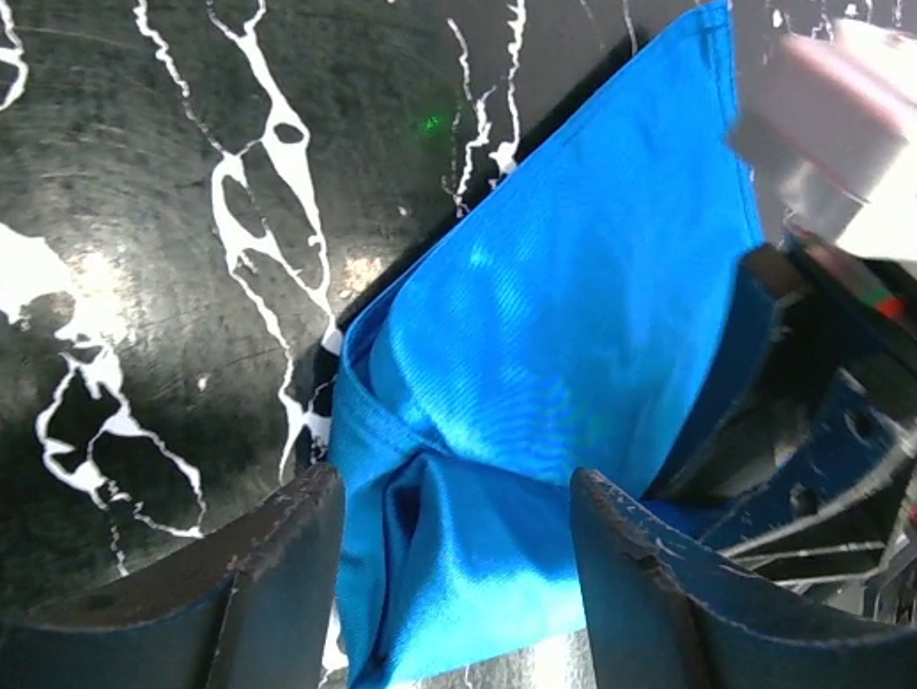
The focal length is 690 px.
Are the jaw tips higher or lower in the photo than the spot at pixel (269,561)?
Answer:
Higher.
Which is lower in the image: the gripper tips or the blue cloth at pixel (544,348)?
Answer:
The gripper tips.
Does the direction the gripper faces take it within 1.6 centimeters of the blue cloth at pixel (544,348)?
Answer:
Nope.
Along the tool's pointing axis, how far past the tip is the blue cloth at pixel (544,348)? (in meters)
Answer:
Roughly 0.066 meters.
